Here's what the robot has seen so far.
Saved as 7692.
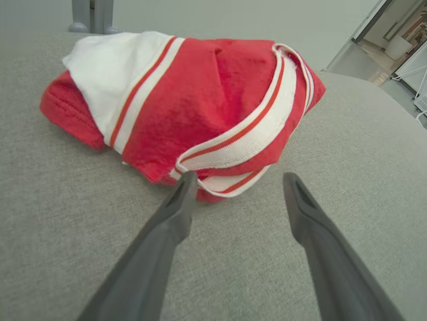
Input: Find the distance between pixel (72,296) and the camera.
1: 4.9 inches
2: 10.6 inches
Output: 1
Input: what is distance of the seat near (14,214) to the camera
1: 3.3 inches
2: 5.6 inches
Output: 2
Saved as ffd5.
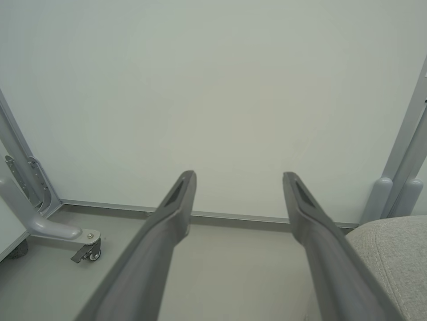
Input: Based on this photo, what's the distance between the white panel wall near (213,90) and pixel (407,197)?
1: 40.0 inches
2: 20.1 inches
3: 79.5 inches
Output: 2
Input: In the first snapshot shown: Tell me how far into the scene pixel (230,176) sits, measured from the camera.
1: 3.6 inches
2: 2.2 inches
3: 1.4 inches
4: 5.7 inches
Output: 4
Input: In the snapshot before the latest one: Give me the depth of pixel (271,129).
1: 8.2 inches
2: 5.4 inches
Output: 2
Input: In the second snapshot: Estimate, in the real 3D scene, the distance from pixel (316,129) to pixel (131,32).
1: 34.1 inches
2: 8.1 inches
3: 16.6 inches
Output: 3
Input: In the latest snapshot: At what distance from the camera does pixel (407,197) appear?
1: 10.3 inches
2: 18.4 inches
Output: 2
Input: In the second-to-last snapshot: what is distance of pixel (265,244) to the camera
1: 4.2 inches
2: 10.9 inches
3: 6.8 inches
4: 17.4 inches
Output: 3
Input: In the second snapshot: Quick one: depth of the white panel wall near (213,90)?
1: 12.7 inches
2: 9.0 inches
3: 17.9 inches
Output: 3
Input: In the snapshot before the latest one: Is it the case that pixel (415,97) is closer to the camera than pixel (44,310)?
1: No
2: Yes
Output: 1
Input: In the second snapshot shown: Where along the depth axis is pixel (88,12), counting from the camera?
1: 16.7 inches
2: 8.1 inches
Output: 1
